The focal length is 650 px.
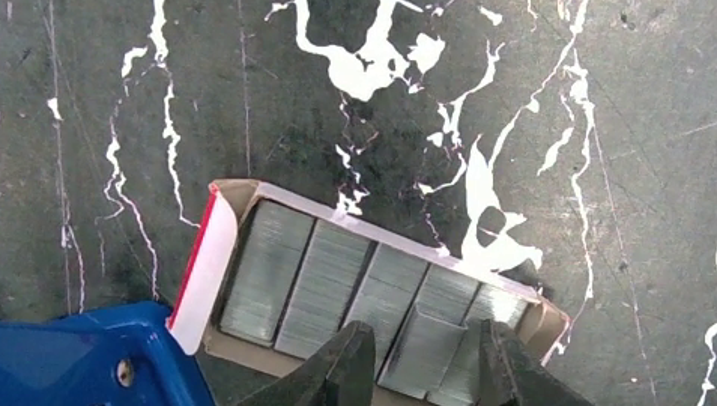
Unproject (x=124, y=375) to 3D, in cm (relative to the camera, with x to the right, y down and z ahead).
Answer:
(-4.8, 3.6, 14.2)

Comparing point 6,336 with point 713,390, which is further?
point 713,390

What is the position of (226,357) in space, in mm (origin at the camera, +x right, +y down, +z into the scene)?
(-30, 36, 156)

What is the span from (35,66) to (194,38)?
0.03 metres

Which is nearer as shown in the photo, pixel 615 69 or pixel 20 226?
pixel 615 69

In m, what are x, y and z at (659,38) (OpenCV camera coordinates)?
(0.064, -0.035, 0.134)

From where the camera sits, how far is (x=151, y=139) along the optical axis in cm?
15.0

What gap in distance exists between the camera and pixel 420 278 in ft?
0.49

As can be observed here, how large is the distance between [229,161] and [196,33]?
27 millimetres

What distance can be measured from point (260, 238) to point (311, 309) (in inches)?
0.80

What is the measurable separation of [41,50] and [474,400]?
0.398 feet

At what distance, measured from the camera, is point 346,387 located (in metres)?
0.12

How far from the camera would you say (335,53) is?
0.14 metres

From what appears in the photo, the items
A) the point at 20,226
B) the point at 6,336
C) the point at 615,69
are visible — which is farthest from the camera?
the point at 20,226

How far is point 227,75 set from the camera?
14.5 centimetres

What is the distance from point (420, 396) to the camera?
0.507 ft

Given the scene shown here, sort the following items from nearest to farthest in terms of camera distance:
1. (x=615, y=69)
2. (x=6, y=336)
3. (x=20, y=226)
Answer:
(x=6, y=336) < (x=615, y=69) < (x=20, y=226)

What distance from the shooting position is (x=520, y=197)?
0.15 metres

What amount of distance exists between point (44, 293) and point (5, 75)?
0.163ft

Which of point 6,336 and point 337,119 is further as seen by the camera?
point 337,119

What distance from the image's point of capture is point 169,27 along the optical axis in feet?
0.47

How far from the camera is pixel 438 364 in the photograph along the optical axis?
0.498 feet

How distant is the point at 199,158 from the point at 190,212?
0.042ft
